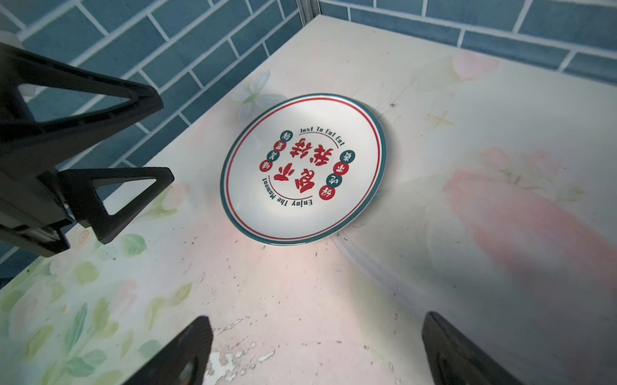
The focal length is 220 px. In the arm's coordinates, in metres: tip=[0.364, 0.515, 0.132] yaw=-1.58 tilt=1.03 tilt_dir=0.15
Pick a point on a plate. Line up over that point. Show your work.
Plate: at (305, 162)
Going straight down, the gripper lands at: (344, 333)
Error right in the image ≈ -0.033 m
Error up in the image ≈ 0.173 m
Image right, in the arm's axes = (cos(yaw), sin(yaw)) = (cos(-1.58), sin(-1.58)) = (-0.009, -1.000)
Image up, in the arm's axes = (-sin(yaw), cos(yaw)) = (1.000, -0.009)
Move = error right * image right + error up * image up = -0.033 * (-0.009, -1.000) + 0.173 * (1.000, -0.009) = (0.173, 0.031) m
Target = tip + move = (0.364, 0.515) + (0.173, 0.031) = (0.537, 0.546) m
Length of the move = sqrt(0.173^2 + 0.031^2) = 0.176 m
Lined up to begin with (within 0.02 m)? 0.176 >= 0.02, so no
